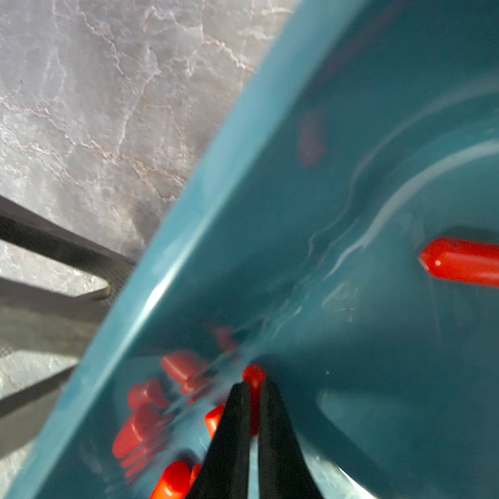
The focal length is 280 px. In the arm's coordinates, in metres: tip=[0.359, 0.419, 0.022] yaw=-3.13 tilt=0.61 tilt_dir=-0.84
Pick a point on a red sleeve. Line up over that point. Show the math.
Red sleeve: at (254, 374)
Going straight down, the gripper lands at: (257, 396)
Error right in the picture ≈ 0.001 m
Error up in the picture ≈ 0.009 m
Picture right, in the arm's axes = (cos(yaw), sin(yaw)) = (cos(-3.13), sin(-3.13)) = (-1.000, -0.012)
Picture up, in the arm's axes = (-sin(yaw), cos(yaw)) = (0.012, -1.000)
Move = error right · picture right + error up · picture up = 0.001 · (-1.000, -0.012) + 0.009 · (0.012, -1.000) = (-0.001, -0.009) m
New position = tip + move = (0.359, 0.419) + (-0.001, -0.009) = (0.358, 0.410) m
Length of the move = √((-0.001)² + (-0.009)²) = 0.009 m
Lined up already (within 0.02 m)? 0.009 < 0.02, so yes
